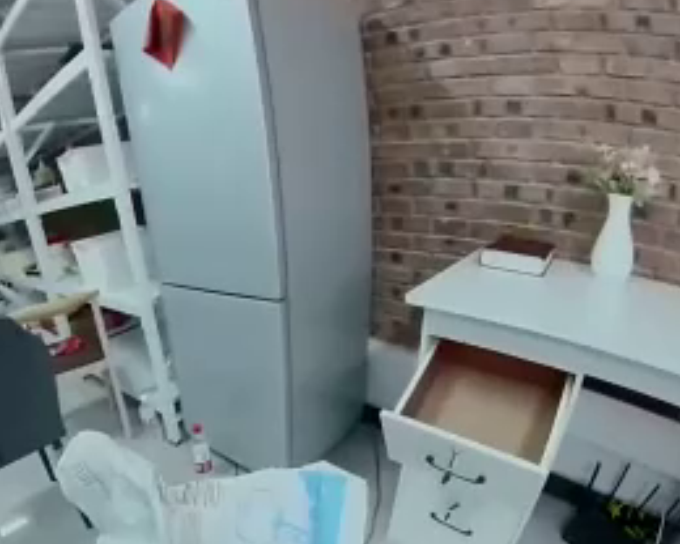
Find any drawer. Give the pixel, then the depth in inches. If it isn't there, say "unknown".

(482, 401), 38 in

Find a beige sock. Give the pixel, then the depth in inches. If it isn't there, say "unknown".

unknown

